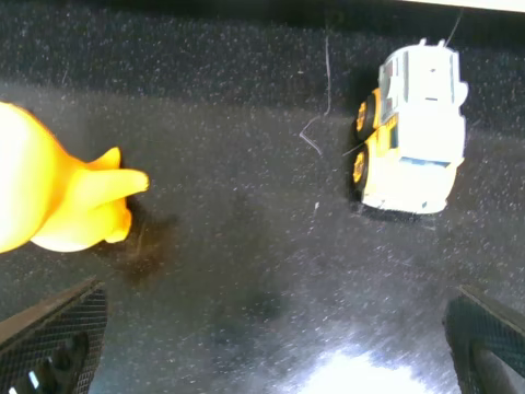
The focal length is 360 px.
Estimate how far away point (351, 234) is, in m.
0.266
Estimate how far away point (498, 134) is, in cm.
29.4
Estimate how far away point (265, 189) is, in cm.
27.8
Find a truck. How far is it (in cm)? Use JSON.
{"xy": [410, 130], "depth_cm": 21.9}
